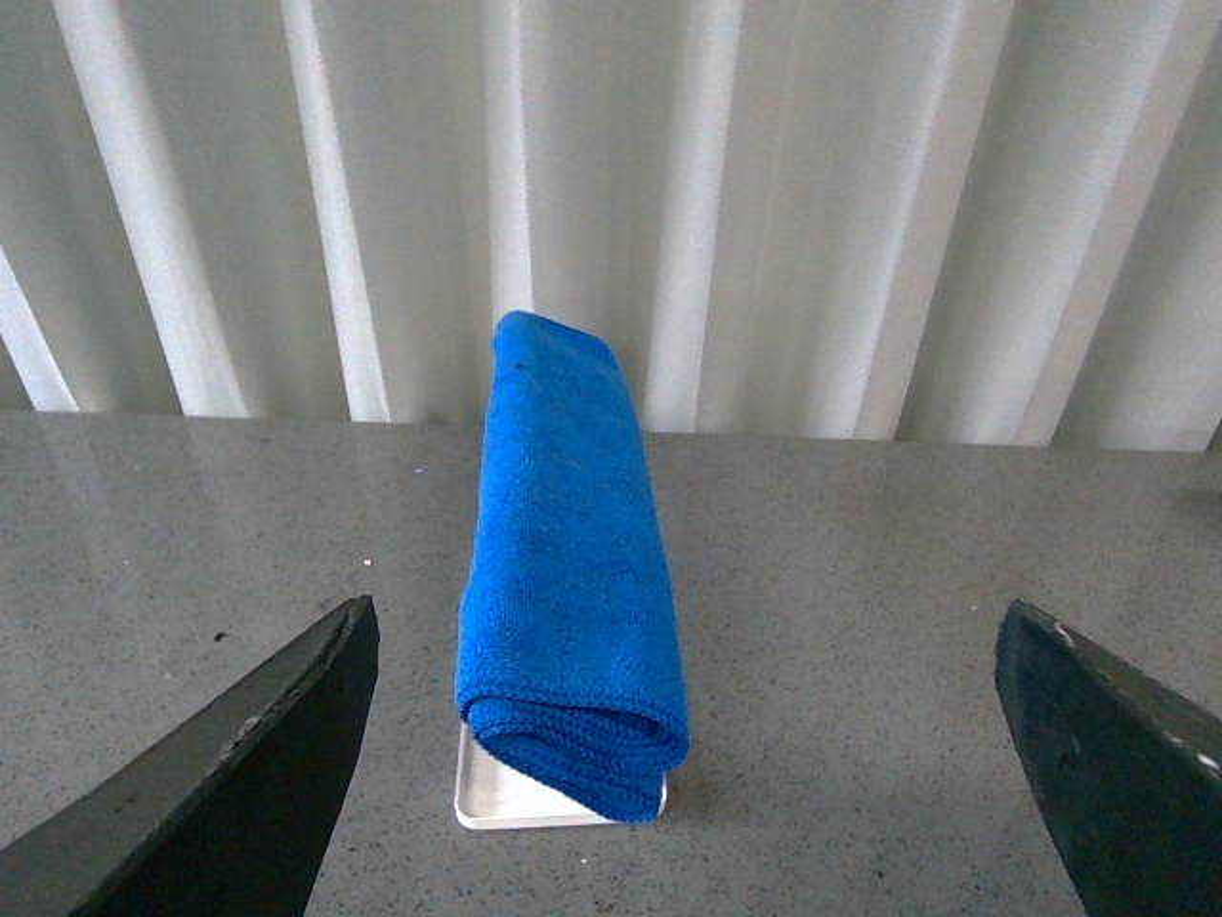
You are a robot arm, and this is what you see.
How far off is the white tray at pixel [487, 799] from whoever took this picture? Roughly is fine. I'd estimate 39 cm.
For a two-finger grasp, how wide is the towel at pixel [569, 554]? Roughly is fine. Around 9 cm, I'd say.
